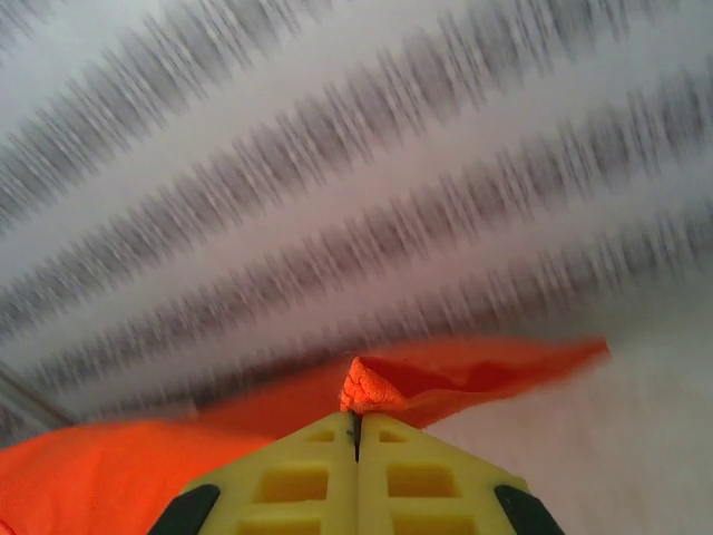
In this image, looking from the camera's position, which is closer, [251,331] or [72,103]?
[72,103]

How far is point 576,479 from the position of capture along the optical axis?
1.304 ft

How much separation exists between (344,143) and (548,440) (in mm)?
366

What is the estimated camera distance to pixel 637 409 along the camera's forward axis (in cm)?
41.6

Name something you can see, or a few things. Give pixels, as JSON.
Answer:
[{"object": "orange t-shirt", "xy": [446, 373]}]

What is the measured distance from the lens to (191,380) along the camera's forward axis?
28.46 inches

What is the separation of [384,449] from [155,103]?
48.5 cm

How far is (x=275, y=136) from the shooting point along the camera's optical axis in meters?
0.457

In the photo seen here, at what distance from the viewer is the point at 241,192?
50.2cm

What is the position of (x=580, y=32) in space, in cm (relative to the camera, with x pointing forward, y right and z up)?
(35.9, 18.6, 19.8)

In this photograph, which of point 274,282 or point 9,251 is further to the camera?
point 9,251

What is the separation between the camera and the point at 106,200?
54.0 centimetres

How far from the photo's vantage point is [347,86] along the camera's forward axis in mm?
416

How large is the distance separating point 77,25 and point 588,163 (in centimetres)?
51.5

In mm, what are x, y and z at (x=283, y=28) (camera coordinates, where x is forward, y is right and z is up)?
(395, -66, 221)

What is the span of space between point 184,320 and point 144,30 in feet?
1.249

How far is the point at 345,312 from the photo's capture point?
0.582 meters

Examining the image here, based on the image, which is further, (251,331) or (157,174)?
(251,331)
